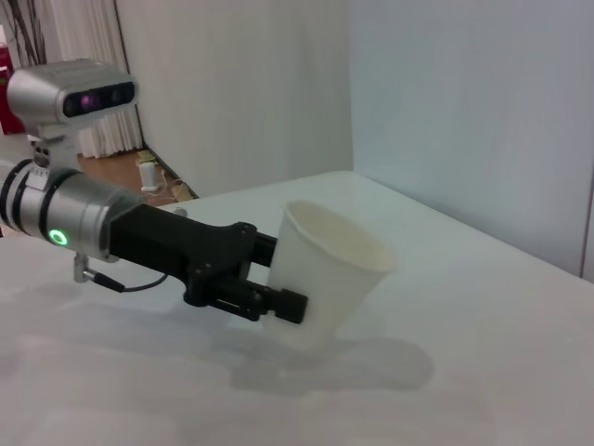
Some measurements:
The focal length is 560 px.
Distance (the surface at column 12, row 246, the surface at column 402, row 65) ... 49.8 centimeters.
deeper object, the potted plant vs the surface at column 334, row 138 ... No potted plant in this image.
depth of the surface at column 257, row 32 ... 127.6 centimeters.
